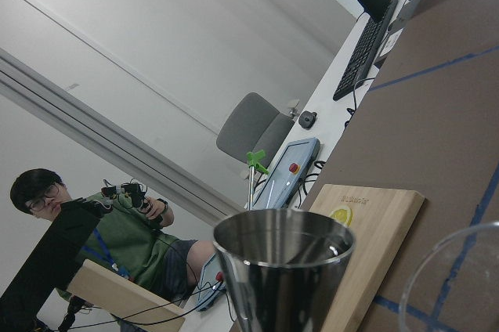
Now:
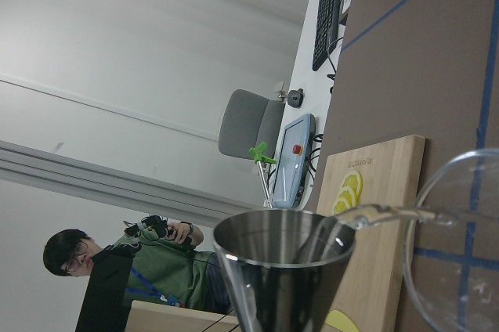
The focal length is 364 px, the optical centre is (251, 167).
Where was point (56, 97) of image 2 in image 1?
[77, 39]
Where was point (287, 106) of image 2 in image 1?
[297, 124]
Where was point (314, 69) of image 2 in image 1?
[334, 98]
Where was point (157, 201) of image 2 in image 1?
[149, 171]
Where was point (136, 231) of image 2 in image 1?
[113, 193]
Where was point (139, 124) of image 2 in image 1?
[147, 92]
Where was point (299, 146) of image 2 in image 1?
[297, 166]
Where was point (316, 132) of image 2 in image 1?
[317, 158]
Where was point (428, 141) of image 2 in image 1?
[427, 201]
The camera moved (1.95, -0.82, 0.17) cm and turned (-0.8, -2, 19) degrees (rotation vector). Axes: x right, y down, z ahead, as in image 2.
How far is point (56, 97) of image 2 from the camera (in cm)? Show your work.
Match in image 1: (77, 39)
Lens distortion: small
Without the rotation = (77, 39) rotated by (0.8, 2, -19) degrees = (59, 96)
Shift in x = 59 - 56 = 3 px, too small to triangulate
Estimated depth ≈ 243.7 cm
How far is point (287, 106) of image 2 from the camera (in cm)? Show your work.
Match in image 1: (297, 124)
Lens distortion: small
Without the rotation = (297, 124) rotated by (0.8, 2, -19) degrees = (292, 104)
Shift in x = 292 - 287 = 5 px, too small to triangulate
Estimated depth ≈ 145.3 cm
